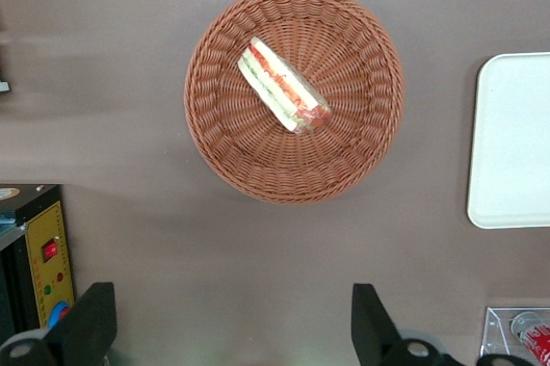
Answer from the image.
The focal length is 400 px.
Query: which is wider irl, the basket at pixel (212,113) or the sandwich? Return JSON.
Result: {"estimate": "basket"}
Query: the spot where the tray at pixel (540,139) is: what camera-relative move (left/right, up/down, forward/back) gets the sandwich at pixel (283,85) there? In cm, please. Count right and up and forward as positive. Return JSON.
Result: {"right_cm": 39.0, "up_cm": -6.0, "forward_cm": 11.1}
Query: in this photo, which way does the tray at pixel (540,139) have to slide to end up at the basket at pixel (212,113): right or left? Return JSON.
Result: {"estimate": "left"}
